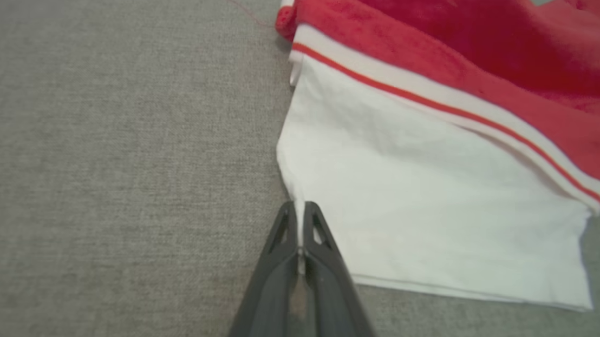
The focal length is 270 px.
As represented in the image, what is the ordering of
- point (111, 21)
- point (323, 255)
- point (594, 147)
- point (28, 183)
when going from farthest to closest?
1. point (111, 21)
2. point (594, 147)
3. point (28, 183)
4. point (323, 255)

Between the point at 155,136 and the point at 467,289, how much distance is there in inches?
5.52

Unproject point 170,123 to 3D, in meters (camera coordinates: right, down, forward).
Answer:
(-0.056, -0.019, 0.119)

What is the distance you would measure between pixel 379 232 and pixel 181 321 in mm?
77

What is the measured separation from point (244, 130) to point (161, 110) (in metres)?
0.038

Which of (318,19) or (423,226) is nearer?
(423,226)

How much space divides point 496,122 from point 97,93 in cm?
18.9

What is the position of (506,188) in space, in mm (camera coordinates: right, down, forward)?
(97, 9, 120)

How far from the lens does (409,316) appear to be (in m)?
0.088

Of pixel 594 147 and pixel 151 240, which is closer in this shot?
pixel 151 240

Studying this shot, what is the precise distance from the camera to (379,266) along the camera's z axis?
0.321 ft

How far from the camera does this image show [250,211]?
0.331ft

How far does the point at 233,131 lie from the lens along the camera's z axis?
0.120m

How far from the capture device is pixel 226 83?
0.136m

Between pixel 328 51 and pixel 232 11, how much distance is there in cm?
8.0

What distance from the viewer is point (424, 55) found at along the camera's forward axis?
0.139 metres

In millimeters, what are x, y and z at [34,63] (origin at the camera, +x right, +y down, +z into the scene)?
(-130, -52, 132)

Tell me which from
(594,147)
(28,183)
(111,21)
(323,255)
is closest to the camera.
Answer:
(323,255)

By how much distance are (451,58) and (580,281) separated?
119 millimetres

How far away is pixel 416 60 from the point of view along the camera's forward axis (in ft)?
0.453

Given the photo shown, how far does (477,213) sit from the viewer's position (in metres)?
0.112

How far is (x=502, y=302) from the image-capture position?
95 millimetres
